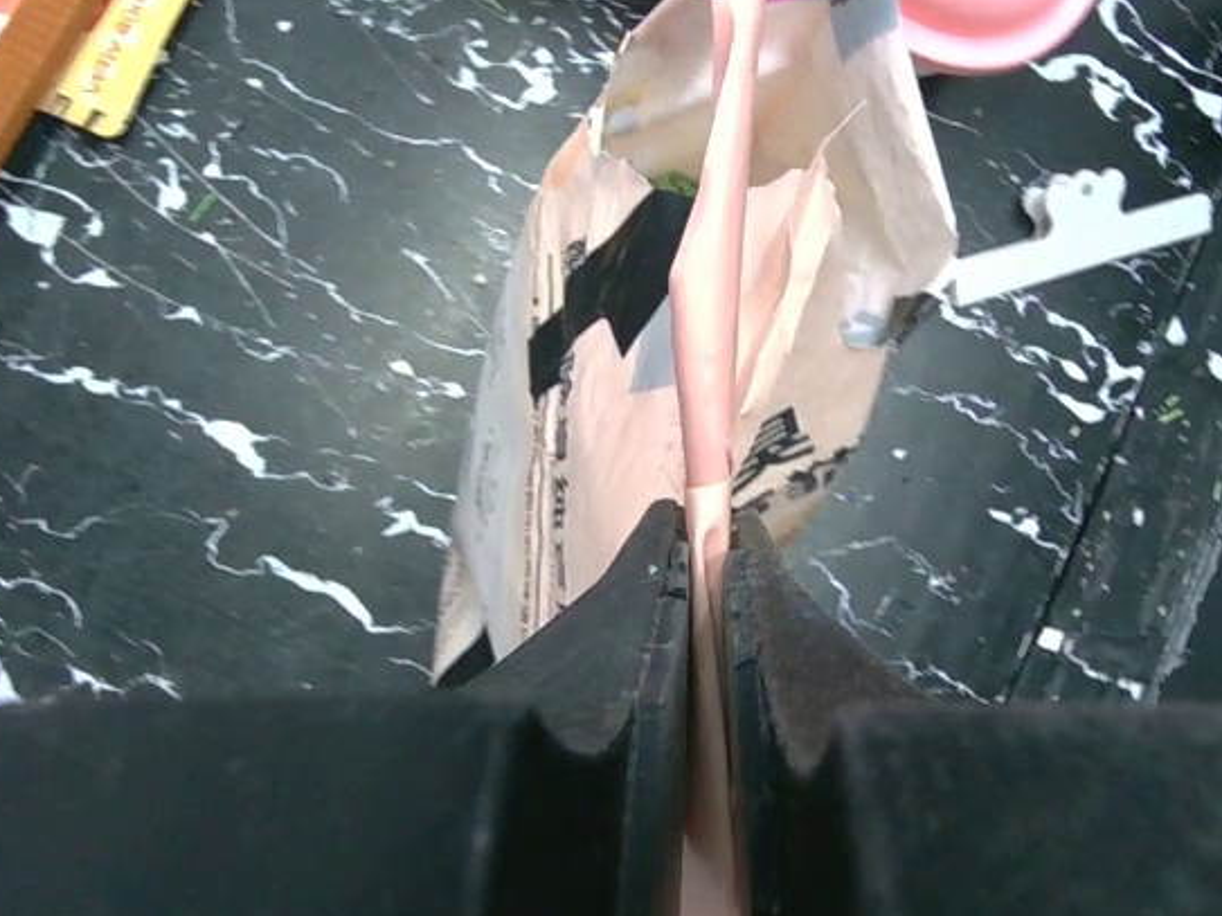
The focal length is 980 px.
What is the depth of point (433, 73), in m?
0.405
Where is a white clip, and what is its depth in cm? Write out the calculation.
Location: (1088, 235)
Opposite edges: (1056, 176), (1084, 269)
Apparent size = sqrt((1084 - 1056)**2 + (269 - 176)**2) = 97 px
Physical size ~ 4.6 cm
Distance = focal length * physical size / apparent size = 980 * 4.6 / 97 = 46.5 cm
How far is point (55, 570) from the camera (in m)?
0.359
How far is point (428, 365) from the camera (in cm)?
39.7
